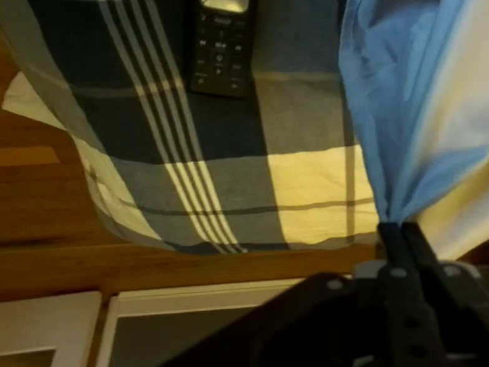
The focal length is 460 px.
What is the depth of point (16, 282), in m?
1.626
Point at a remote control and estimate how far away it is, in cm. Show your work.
Location: (222, 53)
Edges: (194, 35), (251, 40)
Size in pixels = √((251 − 194)² + (40 − 35)²) = 57 px
Physical size ≈ 4.2 cm
Distance = focal length × physical size ÷ size in pixels = 460 × 4.2 ÷ 57 = 33.9 cm
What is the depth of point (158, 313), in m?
1.723
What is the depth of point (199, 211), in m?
0.502
